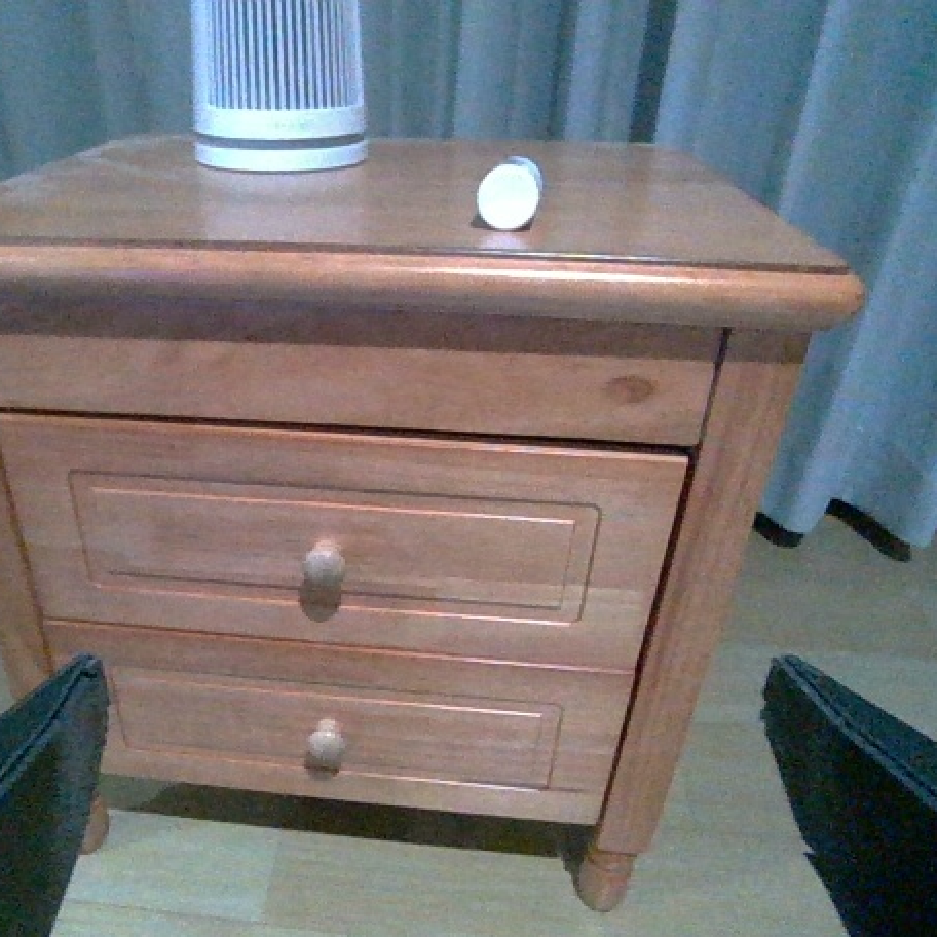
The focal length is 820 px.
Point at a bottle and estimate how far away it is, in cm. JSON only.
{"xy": [508, 190], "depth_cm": 39.4}
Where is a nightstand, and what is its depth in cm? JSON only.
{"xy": [346, 255], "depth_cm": 37.3}
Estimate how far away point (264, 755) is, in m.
0.567
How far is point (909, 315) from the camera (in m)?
0.912
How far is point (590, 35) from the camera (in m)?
0.793
